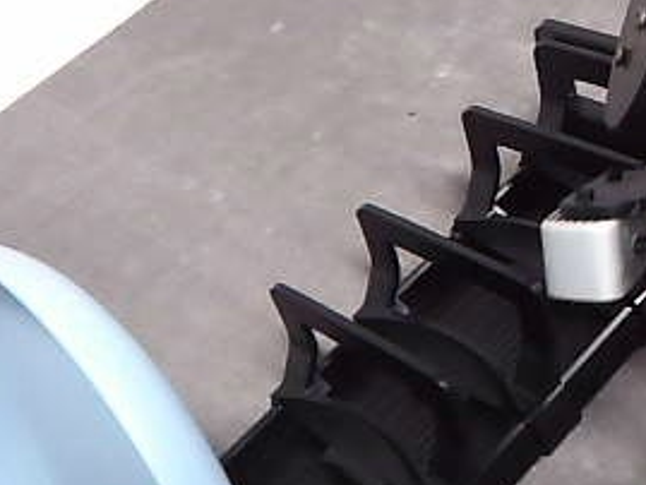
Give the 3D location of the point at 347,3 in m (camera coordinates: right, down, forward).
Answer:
(0.017, -0.160, 0.759)

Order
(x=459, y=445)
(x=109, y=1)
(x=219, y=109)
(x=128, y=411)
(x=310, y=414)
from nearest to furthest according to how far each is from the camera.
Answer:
(x=128, y=411) < (x=459, y=445) < (x=310, y=414) < (x=219, y=109) < (x=109, y=1)

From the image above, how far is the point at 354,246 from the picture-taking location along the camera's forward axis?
1.906 feet

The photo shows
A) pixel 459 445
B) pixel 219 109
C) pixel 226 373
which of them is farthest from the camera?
pixel 219 109

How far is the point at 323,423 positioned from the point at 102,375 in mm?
190

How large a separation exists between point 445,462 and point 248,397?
0.451ft

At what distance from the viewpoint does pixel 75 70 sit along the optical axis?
81.0cm

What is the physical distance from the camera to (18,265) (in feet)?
1.06

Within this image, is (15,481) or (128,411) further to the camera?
(15,481)

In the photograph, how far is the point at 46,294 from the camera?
1.021ft

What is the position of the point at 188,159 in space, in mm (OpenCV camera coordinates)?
(-81, -50, 687)

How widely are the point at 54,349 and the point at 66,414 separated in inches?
1.17

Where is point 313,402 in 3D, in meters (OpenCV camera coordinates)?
(-0.004, 0.070, 0.473)

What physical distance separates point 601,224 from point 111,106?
472mm

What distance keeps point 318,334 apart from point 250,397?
0.174 ft

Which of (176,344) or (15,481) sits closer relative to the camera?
(15,481)

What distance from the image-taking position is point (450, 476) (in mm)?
422

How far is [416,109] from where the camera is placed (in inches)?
25.54

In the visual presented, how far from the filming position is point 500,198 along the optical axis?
1.730ft

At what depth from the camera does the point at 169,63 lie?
777mm

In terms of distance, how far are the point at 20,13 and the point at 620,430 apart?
0.52 meters

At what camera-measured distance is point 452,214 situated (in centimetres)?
57.2

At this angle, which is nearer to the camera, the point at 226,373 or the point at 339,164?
the point at 226,373
